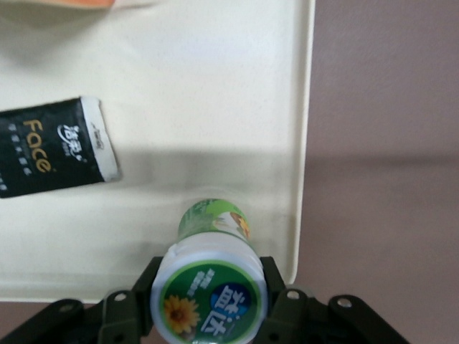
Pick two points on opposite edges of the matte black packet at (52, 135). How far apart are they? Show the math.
Physical span ≈ 5.4 cm
Edges: (47, 104), (61, 188)
Apparent span = sqrt((61 - 47)^2 + (188 - 104)^2) = 85 px
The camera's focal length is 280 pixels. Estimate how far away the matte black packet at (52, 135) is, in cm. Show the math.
Depth = focal length * physical span / apparent span = 280 * 5.4 / 85 = 17.8 cm
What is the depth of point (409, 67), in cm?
17.9
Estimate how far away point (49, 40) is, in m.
0.178
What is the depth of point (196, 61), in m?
0.179
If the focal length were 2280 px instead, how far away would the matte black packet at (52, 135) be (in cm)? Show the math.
Depth = focal length * physical span / apparent span = 2280 * 5.4 / 85 = 144.8 cm
